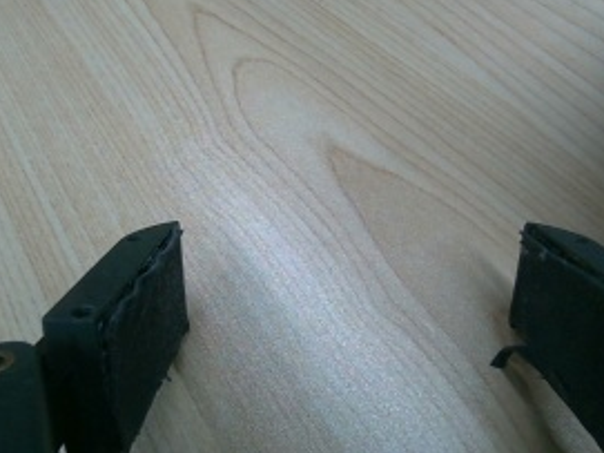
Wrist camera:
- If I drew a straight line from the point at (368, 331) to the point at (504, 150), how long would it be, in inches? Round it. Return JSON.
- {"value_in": 3}
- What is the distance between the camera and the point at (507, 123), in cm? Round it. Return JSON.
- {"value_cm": 14}
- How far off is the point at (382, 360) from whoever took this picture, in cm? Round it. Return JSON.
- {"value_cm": 11}
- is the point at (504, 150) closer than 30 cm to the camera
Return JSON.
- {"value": true}
